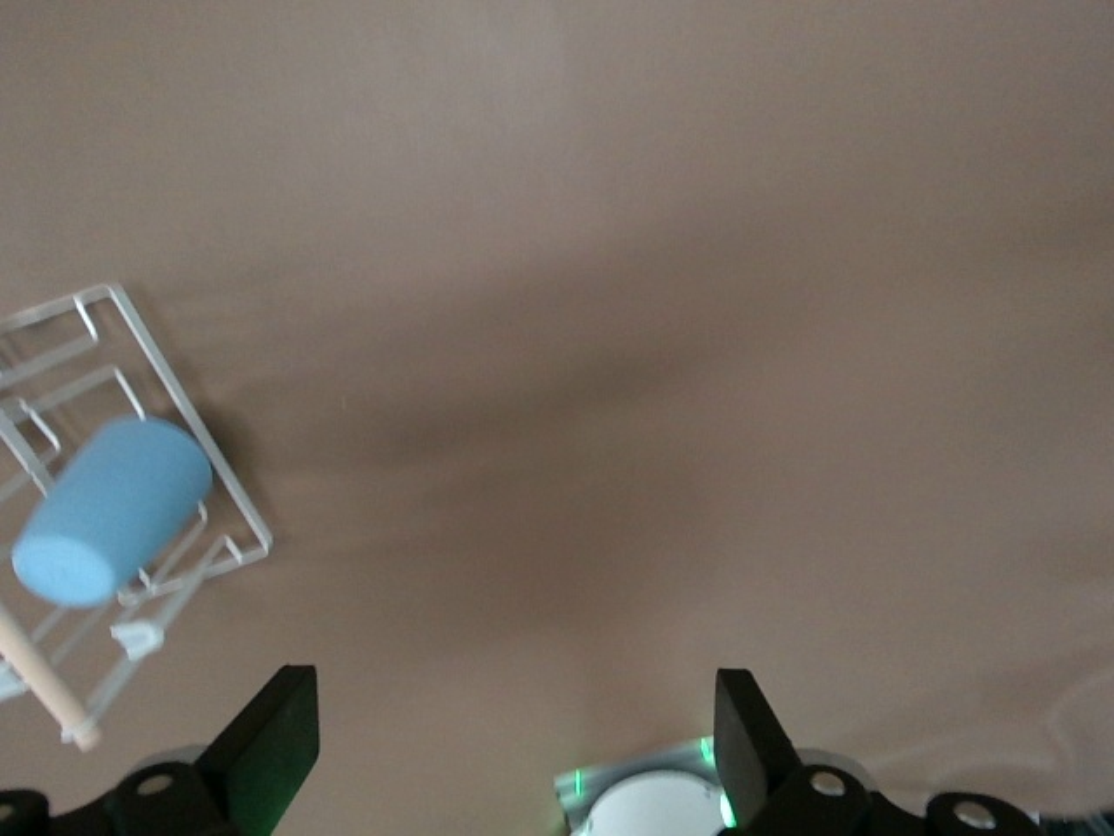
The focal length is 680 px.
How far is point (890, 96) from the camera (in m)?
0.46
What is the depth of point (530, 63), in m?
0.43
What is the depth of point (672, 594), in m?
0.60
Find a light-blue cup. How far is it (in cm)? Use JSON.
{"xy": [129, 492], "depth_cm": 41.8}
